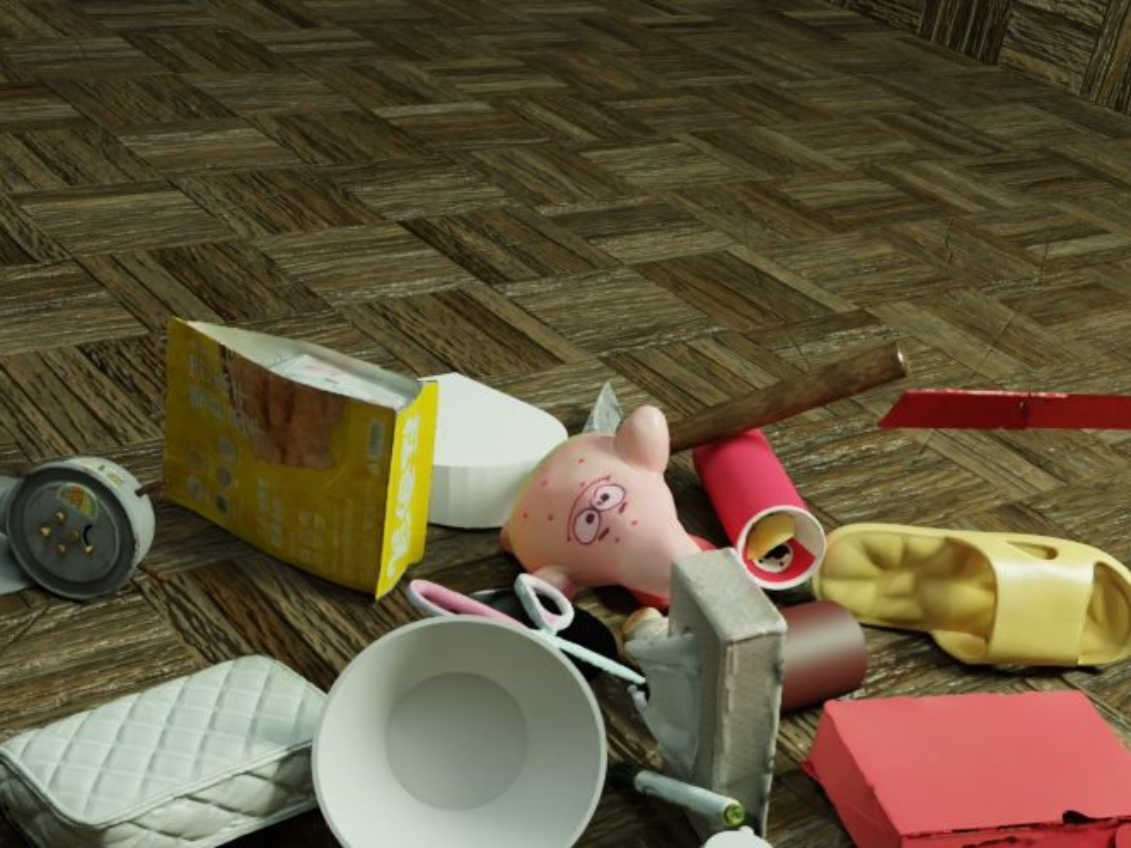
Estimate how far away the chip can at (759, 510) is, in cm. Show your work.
Opposite edges: (715, 442), (805, 583)
Real size across the line of sight: about 14.0 cm
Apparent size = sqrt((805 - 715)^2 + (583 - 442)^2) = 167 px
Focal length: about 1570 px
Distance from the camera = focal length * real size / apparent size = 1570 * 14.0 / 167 = 131.6 cm
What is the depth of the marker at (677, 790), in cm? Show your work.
Opposite edges: (607, 770), (745, 819)
Real size across the line of sight: about 9.2 cm
Apparent size = sqrt((745 - 607)^2 + (819 - 770)^2) = 146 px
Distance from the camera = focal length * real size / apparent size = 1570 * 9.2 / 146 = 98.9 cm
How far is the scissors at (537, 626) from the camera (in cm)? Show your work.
Opposite edges: (405, 594), (646, 679)
Real size across the line of sight: about 17.4 cm
Apparent size = sqrt((646 - 405)^2 + (679 - 594)^2) = 256 px
Distance from the camera = focal length * real size / apparent size = 1570 * 17.4 / 256 = 106.7 cm
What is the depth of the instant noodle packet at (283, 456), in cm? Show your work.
Opposite edges: (165, 406), (428, 499)
Real size across the line of sight: about 21.5 cm
Apparent size = sqrt((428 - 165)^2 + (499 - 406)^2) = 279 px
Distance from the camera = focal length * real size / apparent size = 1570 * 21.5 / 279 = 121.0 cm
